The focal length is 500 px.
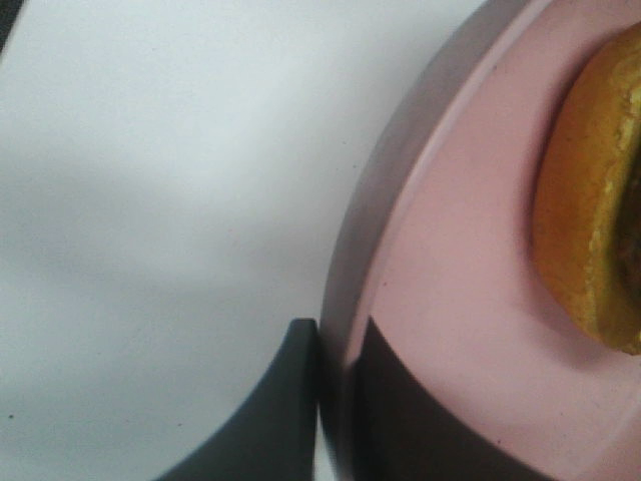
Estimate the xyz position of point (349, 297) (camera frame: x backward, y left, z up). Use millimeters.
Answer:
(-93, -5, -14)

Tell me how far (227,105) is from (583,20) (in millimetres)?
111

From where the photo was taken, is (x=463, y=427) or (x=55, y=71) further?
(x=55, y=71)

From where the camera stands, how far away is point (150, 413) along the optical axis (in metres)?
0.195

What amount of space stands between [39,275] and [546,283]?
16.3 cm

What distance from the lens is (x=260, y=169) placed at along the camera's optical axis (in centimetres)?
18.9

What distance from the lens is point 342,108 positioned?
0.196 m

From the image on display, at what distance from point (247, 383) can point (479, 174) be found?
0.131 meters

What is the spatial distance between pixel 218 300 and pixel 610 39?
0.152 meters

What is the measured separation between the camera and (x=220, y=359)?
0.199 metres

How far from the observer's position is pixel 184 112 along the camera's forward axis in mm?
173

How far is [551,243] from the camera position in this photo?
5.57 inches

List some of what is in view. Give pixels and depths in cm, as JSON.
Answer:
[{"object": "plate", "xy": [451, 302], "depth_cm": 13.6}]

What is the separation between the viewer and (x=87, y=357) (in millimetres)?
182

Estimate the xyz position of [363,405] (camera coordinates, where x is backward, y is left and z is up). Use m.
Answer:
(-0.083, -0.007, -0.030)

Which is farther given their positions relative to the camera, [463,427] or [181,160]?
[181,160]

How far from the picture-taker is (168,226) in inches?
7.11

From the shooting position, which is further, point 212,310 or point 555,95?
point 212,310
